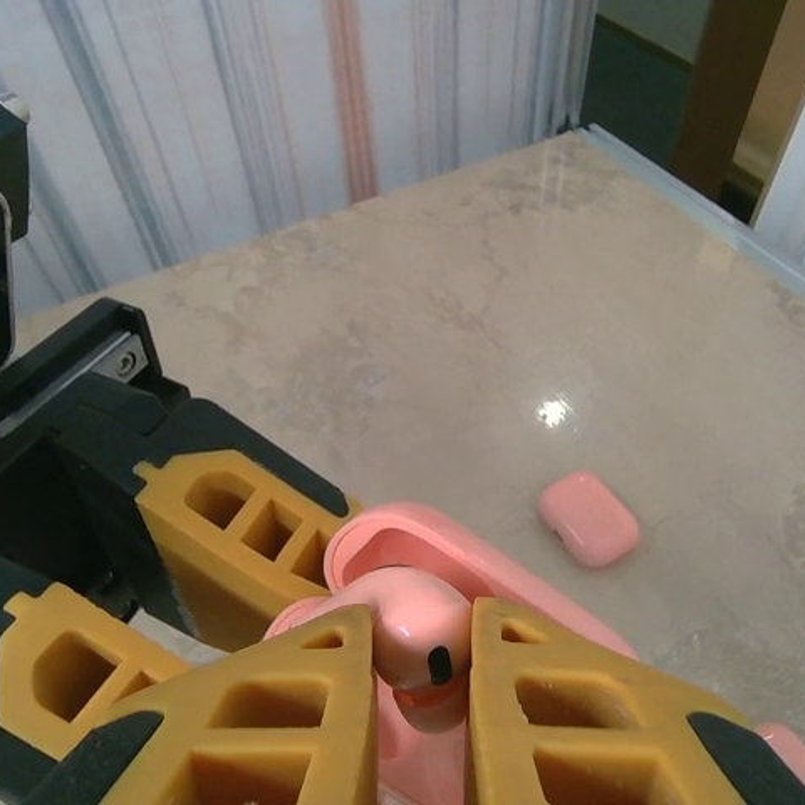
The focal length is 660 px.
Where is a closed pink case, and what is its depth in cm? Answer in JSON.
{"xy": [589, 517], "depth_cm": 40.4}
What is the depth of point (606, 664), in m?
0.073
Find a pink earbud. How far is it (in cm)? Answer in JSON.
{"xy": [421, 634], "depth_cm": 8.3}
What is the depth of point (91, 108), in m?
0.550
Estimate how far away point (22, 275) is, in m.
0.614
